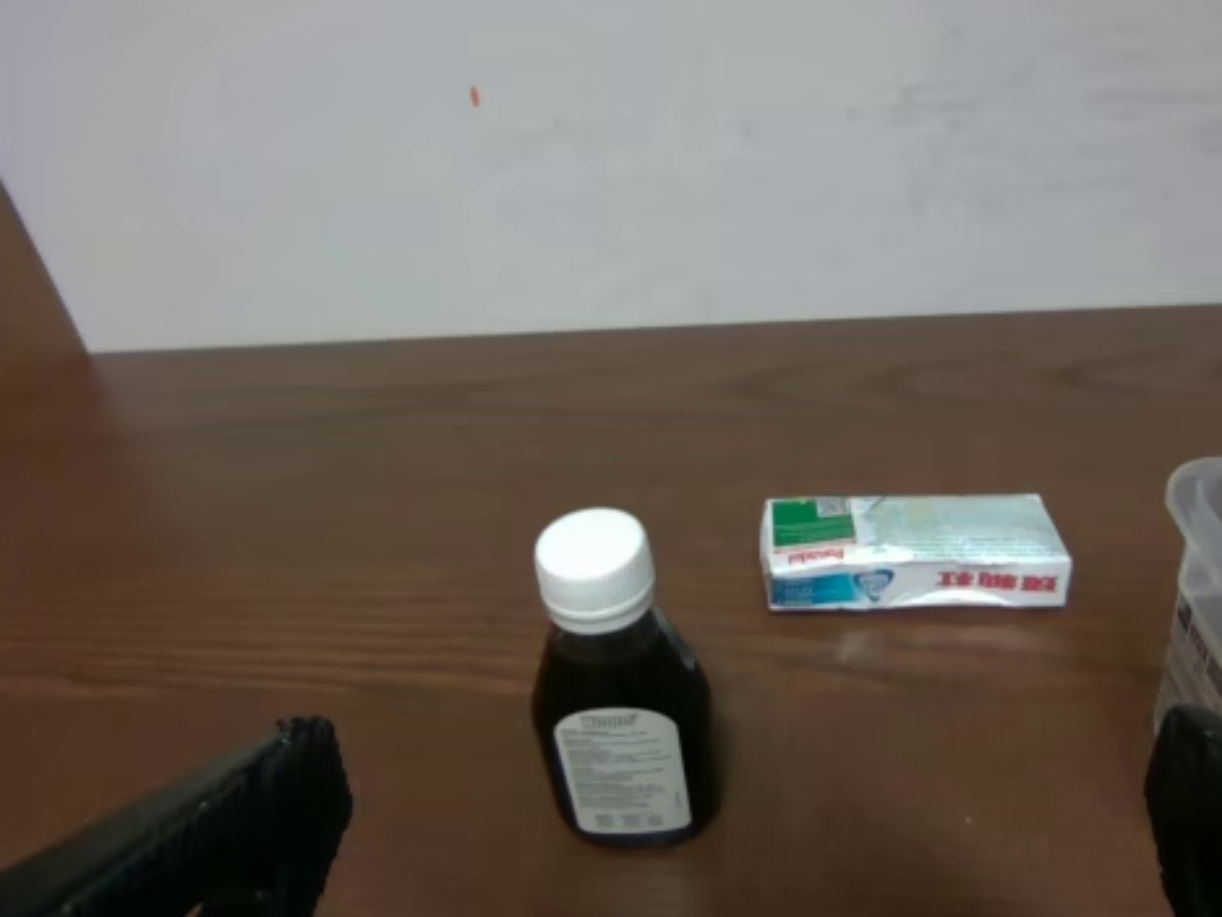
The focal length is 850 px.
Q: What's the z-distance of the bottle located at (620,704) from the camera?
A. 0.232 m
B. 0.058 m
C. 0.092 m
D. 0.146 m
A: A
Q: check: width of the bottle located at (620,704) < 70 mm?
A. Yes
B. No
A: A
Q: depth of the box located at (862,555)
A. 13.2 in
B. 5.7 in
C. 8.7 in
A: A
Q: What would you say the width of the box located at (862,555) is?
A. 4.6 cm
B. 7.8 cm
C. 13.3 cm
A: A
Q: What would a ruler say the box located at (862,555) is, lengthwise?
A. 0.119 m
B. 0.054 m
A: A
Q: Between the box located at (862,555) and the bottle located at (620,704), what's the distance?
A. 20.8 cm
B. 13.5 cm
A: B
